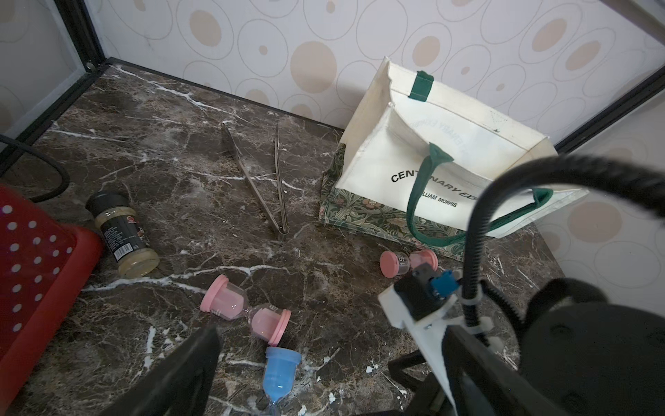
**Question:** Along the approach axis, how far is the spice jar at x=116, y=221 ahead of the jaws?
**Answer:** Around 18.0 cm forward.

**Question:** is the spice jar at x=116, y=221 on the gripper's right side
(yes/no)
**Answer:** no

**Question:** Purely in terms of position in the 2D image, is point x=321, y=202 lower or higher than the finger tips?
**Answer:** Point x=321, y=202 is higher in the 2D image.

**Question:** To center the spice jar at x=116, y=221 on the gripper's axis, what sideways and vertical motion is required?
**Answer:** The gripper should go 25.6 cm left and 5.3 cm down.

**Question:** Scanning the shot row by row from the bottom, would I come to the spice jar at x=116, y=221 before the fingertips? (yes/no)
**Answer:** No.

